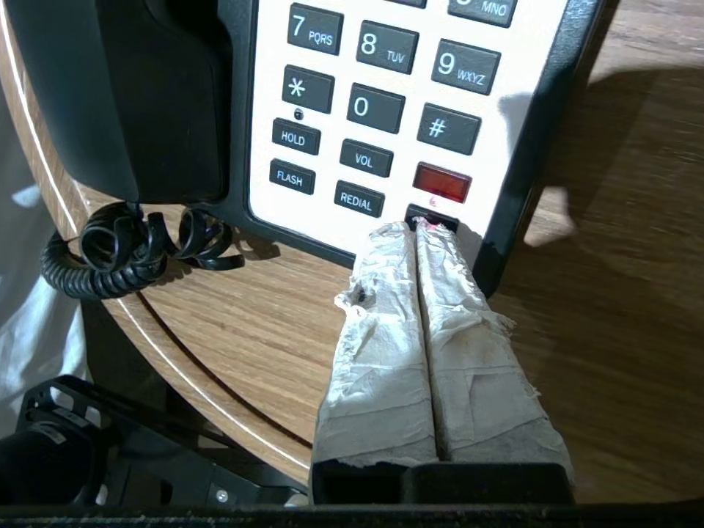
Along the camera's viewing axis, the surface at [153, 160] is 13.6cm out.
Measured from the camera, the surface at [530, 216] is 14.3cm away.
The distance from the camera to the surface at [207, 201] is 15.6cm.
Between the surface at [408, 82] and the surface at [616, 270], the lens is nearest to the surface at [408, 82].
Seen from the camera, the surface at [259, 363] lies further off than the surface at [589, 103] by about 7.9cm.
